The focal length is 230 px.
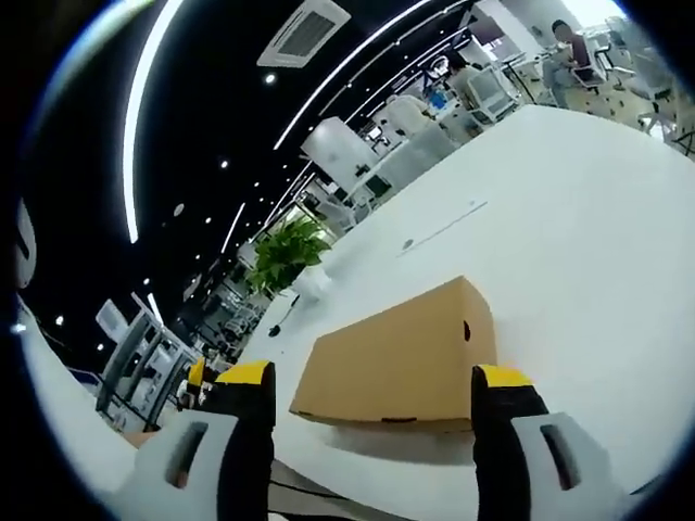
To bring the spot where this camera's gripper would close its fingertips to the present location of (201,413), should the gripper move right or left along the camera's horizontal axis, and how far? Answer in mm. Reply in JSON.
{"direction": "left", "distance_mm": 70}

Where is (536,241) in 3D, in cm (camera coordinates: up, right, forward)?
(3.7, 26.9, 28.3)

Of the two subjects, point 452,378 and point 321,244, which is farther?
point 321,244

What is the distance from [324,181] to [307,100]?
2.544 metres

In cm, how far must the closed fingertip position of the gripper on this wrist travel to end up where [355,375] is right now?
15.5

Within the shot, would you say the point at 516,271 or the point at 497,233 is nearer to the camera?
the point at 516,271

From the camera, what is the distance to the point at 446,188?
0.706m

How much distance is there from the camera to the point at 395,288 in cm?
53.2

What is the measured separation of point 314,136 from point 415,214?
5246 millimetres

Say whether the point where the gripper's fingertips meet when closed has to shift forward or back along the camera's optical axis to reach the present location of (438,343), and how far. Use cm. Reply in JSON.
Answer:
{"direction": "forward", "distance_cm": 7.4}

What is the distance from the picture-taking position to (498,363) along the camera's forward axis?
220mm

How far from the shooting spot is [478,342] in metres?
0.192

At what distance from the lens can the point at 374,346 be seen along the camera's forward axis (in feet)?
0.901

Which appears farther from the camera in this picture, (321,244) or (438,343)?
(321,244)

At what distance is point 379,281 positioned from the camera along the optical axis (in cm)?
62.2

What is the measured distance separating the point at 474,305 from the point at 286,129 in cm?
453.2

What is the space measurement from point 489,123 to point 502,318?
256.3 centimetres

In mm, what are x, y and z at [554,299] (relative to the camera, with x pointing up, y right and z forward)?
(-41, 232, 207)

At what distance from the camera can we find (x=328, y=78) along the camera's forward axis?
2.961m

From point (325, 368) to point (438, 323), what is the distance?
7.67 inches

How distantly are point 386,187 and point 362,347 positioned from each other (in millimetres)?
4983

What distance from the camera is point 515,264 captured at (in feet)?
0.974

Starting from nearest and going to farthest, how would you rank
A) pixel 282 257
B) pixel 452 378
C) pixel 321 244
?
pixel 452 378 < pixel 282 257 < pixel 321 244

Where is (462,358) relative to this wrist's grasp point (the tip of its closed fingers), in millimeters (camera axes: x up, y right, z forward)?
(-23, 71, 41)

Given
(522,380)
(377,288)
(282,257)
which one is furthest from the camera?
(282,257)

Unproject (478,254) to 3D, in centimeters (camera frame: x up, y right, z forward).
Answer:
(2.0, 20.8, 38.3)

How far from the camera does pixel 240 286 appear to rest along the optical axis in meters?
5.499
